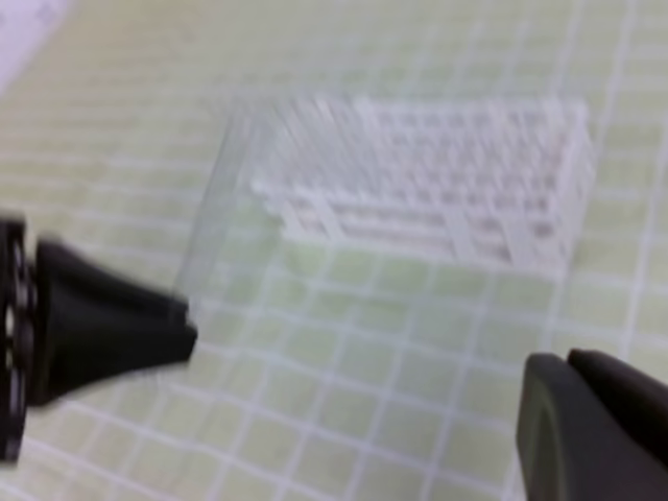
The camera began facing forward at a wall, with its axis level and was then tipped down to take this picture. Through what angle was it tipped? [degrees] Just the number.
47
